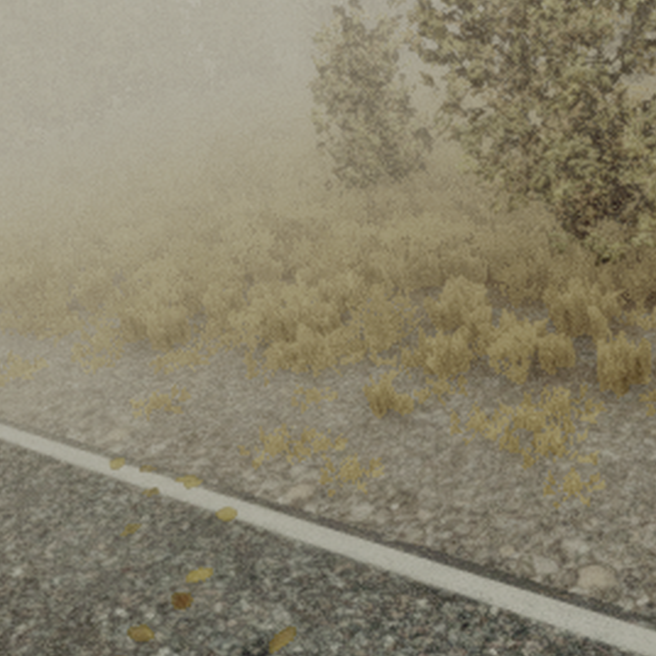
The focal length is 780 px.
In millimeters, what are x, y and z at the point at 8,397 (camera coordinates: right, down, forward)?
(-3032, 608, 7754)

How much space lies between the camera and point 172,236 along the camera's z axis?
11.9 meters

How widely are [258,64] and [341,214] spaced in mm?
20986

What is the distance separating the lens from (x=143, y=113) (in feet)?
87.6

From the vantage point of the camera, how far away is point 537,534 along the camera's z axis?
4.58 meters

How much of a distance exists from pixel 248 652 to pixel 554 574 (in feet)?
5.27

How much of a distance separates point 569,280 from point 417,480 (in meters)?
3.06

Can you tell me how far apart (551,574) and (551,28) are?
4038 millimetres

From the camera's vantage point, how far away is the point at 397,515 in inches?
196

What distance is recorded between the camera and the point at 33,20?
20.0m

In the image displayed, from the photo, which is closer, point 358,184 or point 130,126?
point 358,184

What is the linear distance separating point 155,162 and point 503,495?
564 inches

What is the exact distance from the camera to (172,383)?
738 centimetres

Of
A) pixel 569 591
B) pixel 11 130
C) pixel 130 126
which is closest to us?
pixel 569 591

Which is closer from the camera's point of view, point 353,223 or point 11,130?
point 353,223

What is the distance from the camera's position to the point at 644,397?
551 cm

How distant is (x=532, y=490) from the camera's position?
4942 millimetres

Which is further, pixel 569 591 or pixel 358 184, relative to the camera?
pixel 358 184

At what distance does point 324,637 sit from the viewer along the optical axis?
158 inches

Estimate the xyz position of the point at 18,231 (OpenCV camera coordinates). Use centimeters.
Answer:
(-489, -161, 1253)

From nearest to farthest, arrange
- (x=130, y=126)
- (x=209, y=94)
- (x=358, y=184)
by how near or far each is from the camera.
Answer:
(x=358, y=184), (x=130, y=126), (x=209, y=94)

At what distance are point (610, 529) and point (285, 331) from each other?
3754mm

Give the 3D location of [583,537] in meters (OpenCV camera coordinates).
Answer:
(1.43, 1.13, 4.49)
